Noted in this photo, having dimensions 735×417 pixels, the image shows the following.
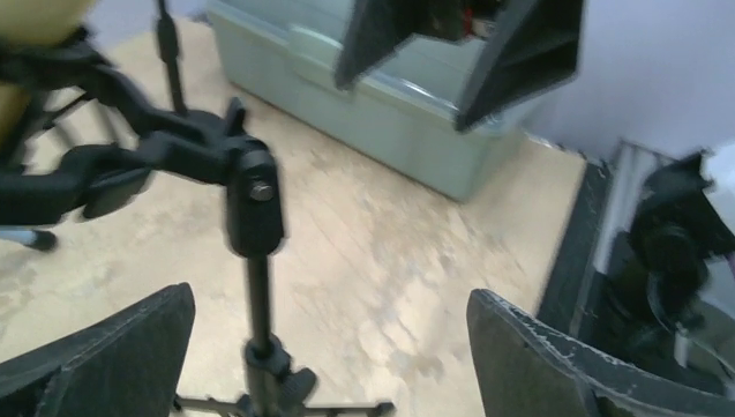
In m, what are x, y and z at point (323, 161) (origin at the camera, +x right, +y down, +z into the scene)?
(-0.053, -0.057, 0.597)

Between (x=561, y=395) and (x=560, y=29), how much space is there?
219 mm

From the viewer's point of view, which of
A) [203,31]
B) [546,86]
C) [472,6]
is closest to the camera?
[546,86]

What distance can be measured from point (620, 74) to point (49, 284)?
68.8 centimetres

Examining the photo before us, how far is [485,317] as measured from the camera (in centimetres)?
12.9

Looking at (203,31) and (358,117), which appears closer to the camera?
(358,117)

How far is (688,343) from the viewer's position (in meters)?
0.44

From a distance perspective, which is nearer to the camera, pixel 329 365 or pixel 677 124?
pixel 329 365

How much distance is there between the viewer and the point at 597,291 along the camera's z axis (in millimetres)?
492

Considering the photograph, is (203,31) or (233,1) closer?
(233,1)

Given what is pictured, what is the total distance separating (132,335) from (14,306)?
394 mm

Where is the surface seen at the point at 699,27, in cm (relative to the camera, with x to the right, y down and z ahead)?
(38.1, -20.8, 57.9)

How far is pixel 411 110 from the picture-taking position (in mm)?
512

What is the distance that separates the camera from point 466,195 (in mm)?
555

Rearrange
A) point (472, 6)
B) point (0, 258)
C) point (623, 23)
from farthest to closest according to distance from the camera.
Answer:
point (623, 23) > point (0, 258) > point (472, 6)

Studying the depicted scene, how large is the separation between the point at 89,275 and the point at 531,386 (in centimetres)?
44.5

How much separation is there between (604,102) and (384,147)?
0.32 meters

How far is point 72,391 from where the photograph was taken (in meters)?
0.08

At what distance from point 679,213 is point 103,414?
1.334 feet

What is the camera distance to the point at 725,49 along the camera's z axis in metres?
0.58

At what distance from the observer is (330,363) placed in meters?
0.41

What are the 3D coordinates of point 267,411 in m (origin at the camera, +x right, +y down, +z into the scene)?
(-0.050, 0.101, 0.245)

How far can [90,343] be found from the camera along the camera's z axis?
0.10 metres
